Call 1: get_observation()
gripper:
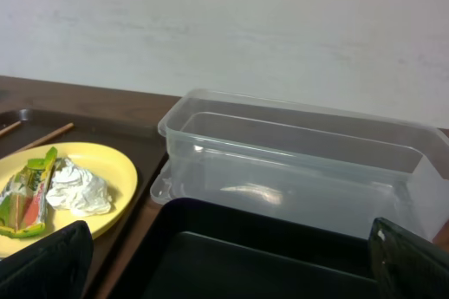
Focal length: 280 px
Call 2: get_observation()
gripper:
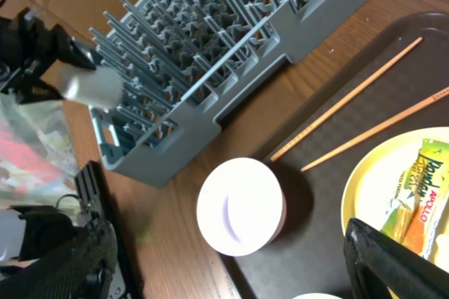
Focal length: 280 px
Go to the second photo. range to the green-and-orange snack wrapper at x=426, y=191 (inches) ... 11
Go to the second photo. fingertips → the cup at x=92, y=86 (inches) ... 15
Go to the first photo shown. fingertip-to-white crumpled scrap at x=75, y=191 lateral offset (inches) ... 6 to the left
